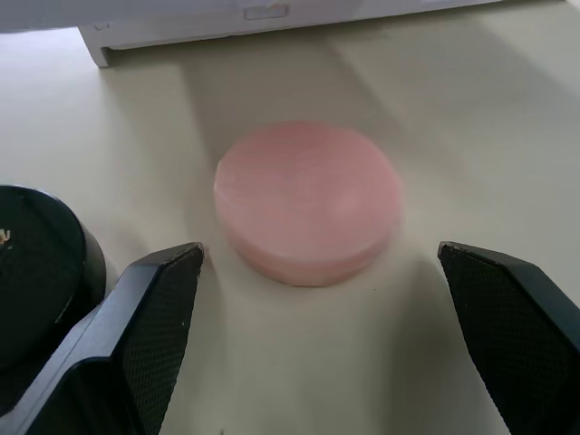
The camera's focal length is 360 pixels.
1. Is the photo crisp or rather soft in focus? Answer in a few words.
Rather soft and slightly blurry
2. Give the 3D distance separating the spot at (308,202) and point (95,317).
0.061 m
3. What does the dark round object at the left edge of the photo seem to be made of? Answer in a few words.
Glossy dark plastic
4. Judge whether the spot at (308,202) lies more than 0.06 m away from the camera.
yes
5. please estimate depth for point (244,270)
0.101 m
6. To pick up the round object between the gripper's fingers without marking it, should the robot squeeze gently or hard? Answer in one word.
Gently
